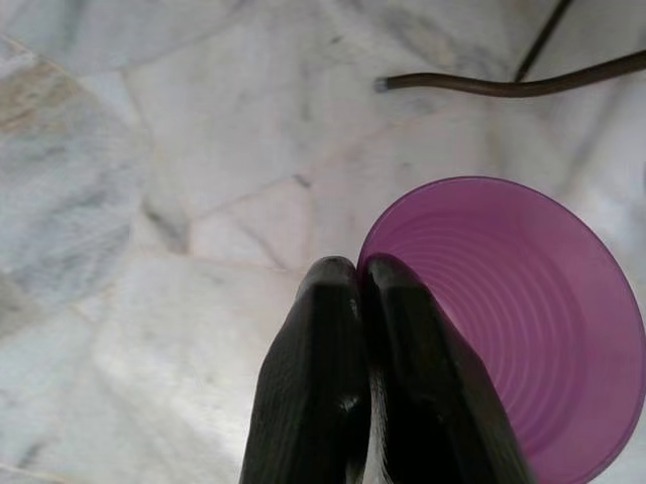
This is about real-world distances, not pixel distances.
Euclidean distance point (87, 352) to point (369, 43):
75.4 centimeters
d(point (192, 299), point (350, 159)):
37.3 centimeters
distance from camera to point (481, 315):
13.3 centimeters
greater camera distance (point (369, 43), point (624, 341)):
Point (369, 43)
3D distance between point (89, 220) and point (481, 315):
74.2 centimeters
